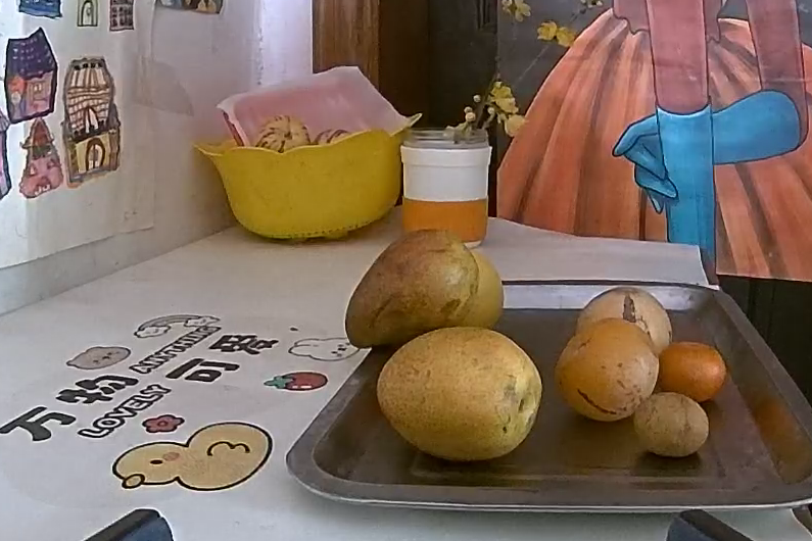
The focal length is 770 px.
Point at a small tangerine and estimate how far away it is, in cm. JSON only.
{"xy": [693, 371], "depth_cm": 32.8}
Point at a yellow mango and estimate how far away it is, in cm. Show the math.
Pixel: (460, 393)
Edge pixels: (376, 394), (542, 394)
Size in pixels = 542 - 376 = 166 px
Real size: about 6.4 cm
Distance = focal length * real size / size in pixels = 770 * 6.4 / 166 = 29.7 cm
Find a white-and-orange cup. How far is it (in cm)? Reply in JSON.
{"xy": [447, 192], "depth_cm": 67.1}
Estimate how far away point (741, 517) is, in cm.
24.7
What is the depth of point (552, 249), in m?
0.693
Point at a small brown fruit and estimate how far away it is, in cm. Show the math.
Pixel: (672, 424)
Edge pixels: (671, 392), (671, 456)
Size in pixels = 456 - 392 = 64 px
Real size: about 2.5 cm
Distance = focal length * real size / size in pixels = 770 * 2.5 / 64 = 30.1 cm
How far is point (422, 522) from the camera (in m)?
0.256
